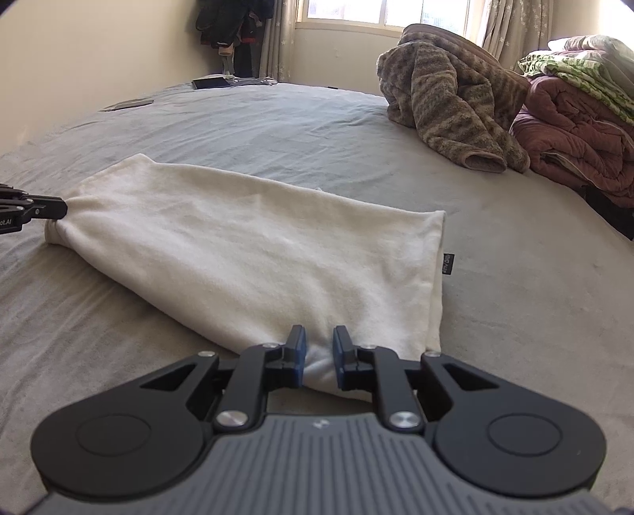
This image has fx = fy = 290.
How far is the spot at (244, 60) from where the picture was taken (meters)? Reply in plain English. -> The range from the camera to the spot at (244, 60) is 2.006 m.
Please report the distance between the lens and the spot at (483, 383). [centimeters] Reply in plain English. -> Along the camera's viewing axis, the spot at (483, 383) is 6.6 cm out.
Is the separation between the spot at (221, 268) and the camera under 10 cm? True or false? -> False.
